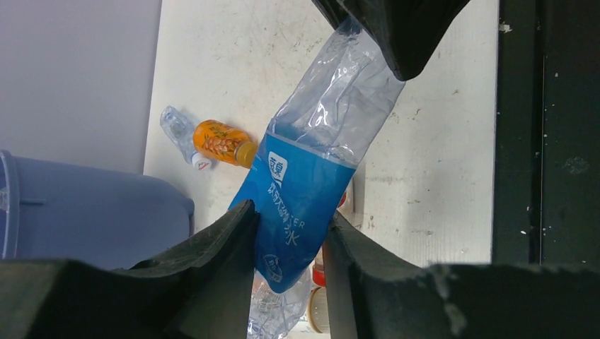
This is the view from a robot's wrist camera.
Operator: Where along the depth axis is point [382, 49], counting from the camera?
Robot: About 11cm from the camera.
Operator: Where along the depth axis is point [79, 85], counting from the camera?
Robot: About 61cm from the camera.
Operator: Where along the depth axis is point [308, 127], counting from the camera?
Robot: About 12cm from the camera.
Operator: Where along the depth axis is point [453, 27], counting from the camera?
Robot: About 34cm from the camera.
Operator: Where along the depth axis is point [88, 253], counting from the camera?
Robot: About 42cm from the camera.
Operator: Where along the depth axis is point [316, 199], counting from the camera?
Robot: About 11cm from the camera.
